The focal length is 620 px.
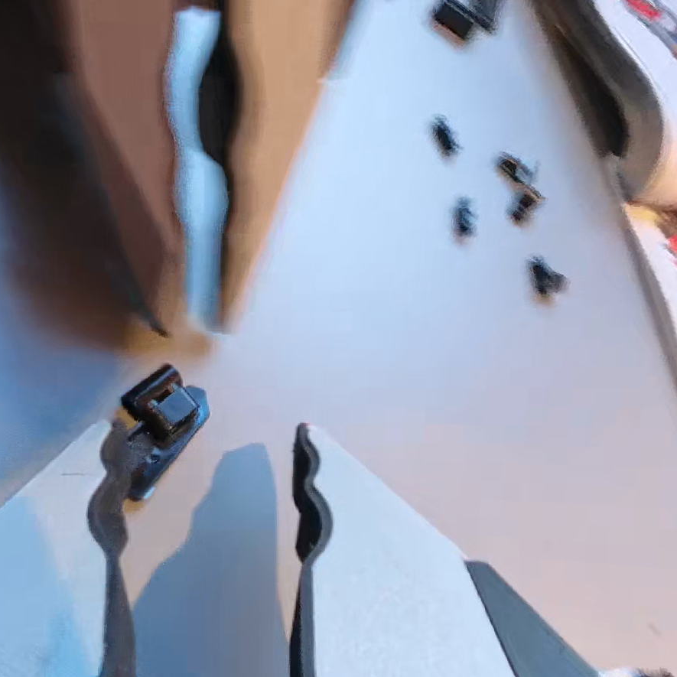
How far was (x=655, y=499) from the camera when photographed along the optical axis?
0.25 metres

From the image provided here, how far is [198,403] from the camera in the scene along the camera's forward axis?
0.15 m

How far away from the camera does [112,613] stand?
2.83 inches

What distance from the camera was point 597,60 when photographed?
0.37m

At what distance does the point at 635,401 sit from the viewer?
0.27 meters

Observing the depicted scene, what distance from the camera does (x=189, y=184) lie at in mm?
209

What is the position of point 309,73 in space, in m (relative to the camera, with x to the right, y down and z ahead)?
(-0.010, -0.058, 0.164)

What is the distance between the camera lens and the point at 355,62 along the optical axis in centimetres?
28.8

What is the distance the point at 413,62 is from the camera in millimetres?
310

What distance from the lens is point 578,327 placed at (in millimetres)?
278
